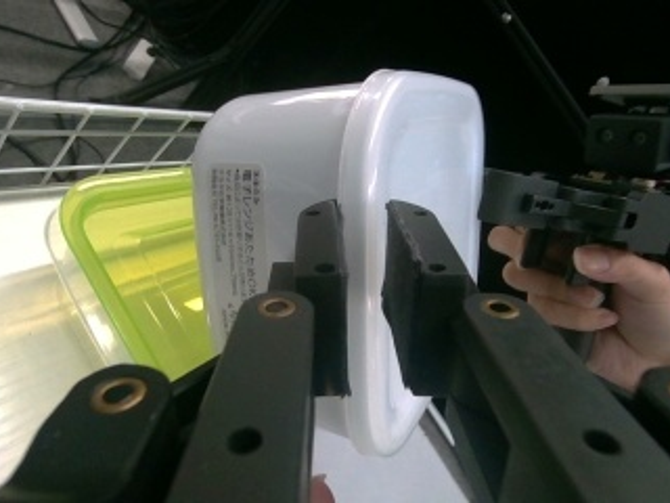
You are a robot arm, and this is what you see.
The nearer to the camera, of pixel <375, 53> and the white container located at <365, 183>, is the white container located at <365, 183>.
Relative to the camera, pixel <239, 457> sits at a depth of 4.9 centimeters.
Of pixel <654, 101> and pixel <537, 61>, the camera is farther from pixel <537, 61>.
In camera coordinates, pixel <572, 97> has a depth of 111.8 centimeters.
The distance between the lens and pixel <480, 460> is 7.2 centimeters.
